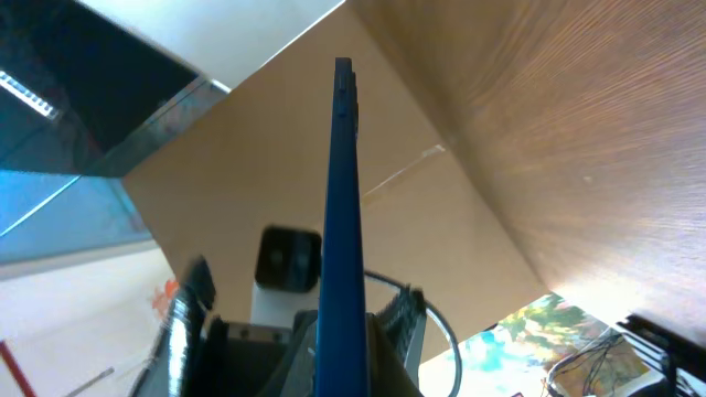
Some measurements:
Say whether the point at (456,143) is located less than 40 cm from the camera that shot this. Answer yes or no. no
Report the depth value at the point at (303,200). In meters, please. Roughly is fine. 0.87 m
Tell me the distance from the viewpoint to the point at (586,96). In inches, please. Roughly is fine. 11 in
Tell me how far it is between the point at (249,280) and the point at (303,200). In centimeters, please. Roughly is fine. 25 cm
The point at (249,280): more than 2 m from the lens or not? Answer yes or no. no
